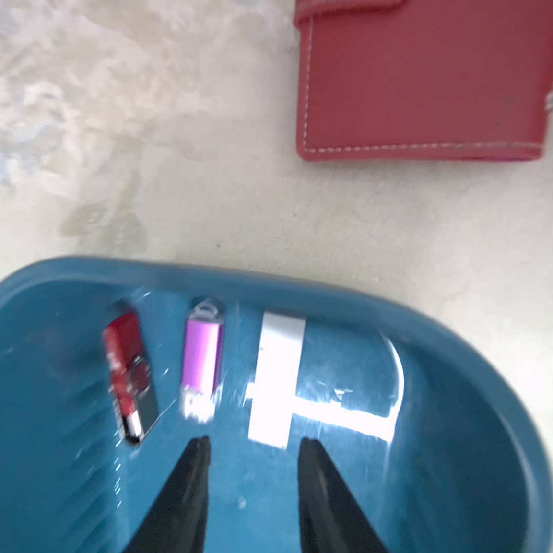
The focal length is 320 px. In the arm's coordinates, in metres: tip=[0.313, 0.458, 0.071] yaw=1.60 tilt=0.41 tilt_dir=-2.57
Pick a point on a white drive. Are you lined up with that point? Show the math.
White drive: pixel (277, 379)
Spot straight below the gripper: (282, 381)
Offset right in the picture ≈ -0.002 m
Offset up in the picture ≈ 0.001 m
Picture right, in the arm's axes = (cos(yaw), sin(yaw)) = (cos(1.60), sin(1.60)) = (-0.029, 1.000)
Picture up, in the arm's axes = (-sin(yaw), cos(yaw)) = (-1.000, -0.029)
Move = offset right * picture right + offset up * picture up = -0.002 * (-0.029, 1.000) + 0.001 * (-1.000, -0.029) = (-0.001, -0.002) m
Target = tip + move = (0.313, 0.458) + (-0.001, -0.002) = (0.312, 0.456) m
Length of the move = sqrt((-0.001)^2 + (-0.002)^2) = 0.002 m
Lined up (within 0.02 m)? 0.002 < 0.02, so yes
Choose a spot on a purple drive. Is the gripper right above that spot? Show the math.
Purple drive: pixel (203, 359)
Spot straight below the gripper: (282, 381)
Offset right in the picture ≈ -0.036 m
Offset up in the picture ≈ 0.009 m
Picture right, in the arm's axes = (cos(yaw), sin(yaw)) = (cos(1.60), sin(1.60)) = (-0.029, 1.000)
Picture up, in the arm's axes = (-sin(yaw), cos(yaw)) = (-1.000, -0.029)
Move = offset right * picture right + offset up * picture up = -0.036 * (-0.029, 1.000) + 0.009 * (-1.000, -0.029) = (-0.008, -0.036) m
Target = tip + move = (0.313, 0.458) + (-0.008, -0.036) = (0.305, 0.422) m
Length of the move = sqrt((-0.008)^2 + (-0.036)^2) = 0.037 m
Lined up (within 0.02 m)? 0.037 >= 0.02, so no
